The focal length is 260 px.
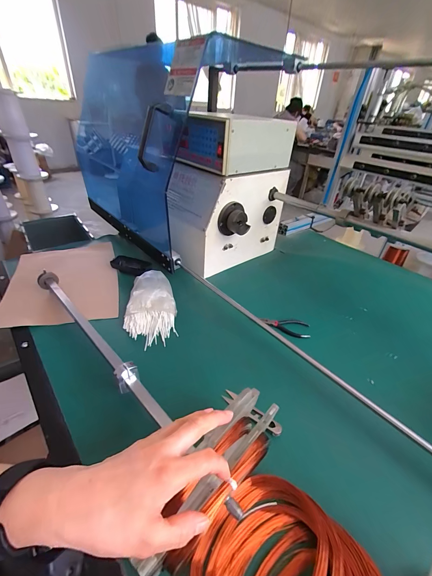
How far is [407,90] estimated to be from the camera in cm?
91.2

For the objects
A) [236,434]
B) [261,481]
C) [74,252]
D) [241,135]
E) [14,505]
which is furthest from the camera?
[74,252]

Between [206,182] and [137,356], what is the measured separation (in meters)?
0.434

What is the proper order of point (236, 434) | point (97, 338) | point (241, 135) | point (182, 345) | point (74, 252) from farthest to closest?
point (74, 252), point (241, 135), point (182, 345), point (97, 338), point (236, 434)

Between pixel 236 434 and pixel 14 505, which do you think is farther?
pixel 236 434

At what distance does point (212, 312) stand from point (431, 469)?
1.370 feet

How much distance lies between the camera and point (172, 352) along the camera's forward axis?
519mm

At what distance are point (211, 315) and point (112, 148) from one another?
2374mm

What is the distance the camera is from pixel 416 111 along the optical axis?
0.973 meters

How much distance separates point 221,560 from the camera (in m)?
0.277

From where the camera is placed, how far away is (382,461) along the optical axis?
37.7cm

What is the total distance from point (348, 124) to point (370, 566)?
120.8 cm

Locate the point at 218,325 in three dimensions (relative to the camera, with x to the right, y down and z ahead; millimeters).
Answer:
(6, 77, 544)

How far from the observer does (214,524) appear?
301mm

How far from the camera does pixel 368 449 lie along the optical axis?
0.391 m

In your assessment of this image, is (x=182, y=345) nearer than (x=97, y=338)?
No

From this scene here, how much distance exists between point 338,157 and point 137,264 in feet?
3.073

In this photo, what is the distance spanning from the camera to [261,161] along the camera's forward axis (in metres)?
0.653

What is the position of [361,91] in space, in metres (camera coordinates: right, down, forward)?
(0.512, -0.691, 0.917)

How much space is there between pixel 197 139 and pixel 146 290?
37.8 centimetres

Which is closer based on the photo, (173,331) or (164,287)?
(173,331)

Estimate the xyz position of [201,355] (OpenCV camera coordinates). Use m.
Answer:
(-0.029, 0.133, 0.513)

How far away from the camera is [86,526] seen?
187 millimetres
